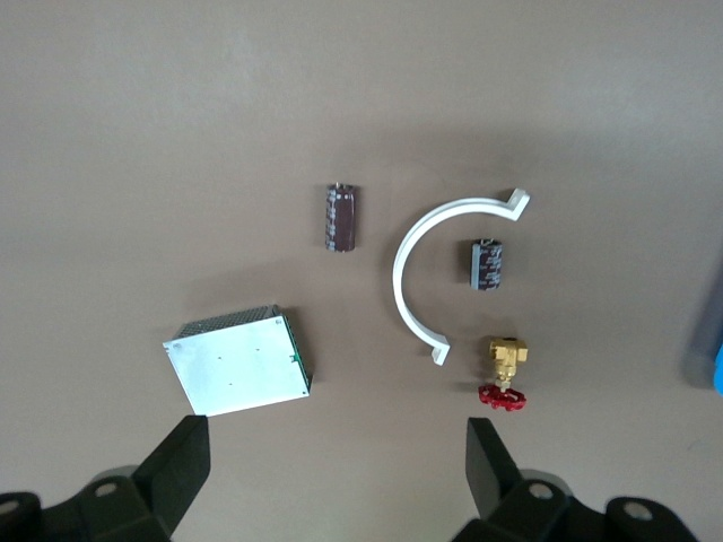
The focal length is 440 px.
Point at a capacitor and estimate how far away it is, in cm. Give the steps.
Pixel: (340, 194)
Endpoints: (339, 251), (341, 184)
Size in pixels = √((341 - 339)² + (251 - 184)²) = 67 px
Physical size ≈ 6.3 cm
Distance from the camera = focal length × physical size / size in pixels = 440 × 6.3 / 67 = 41.4 cm
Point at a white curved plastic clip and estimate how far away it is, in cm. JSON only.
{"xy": [511, 209], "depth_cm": 42.0}
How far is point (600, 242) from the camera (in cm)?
45.4
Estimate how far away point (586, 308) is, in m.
0.48
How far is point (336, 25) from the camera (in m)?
0.38
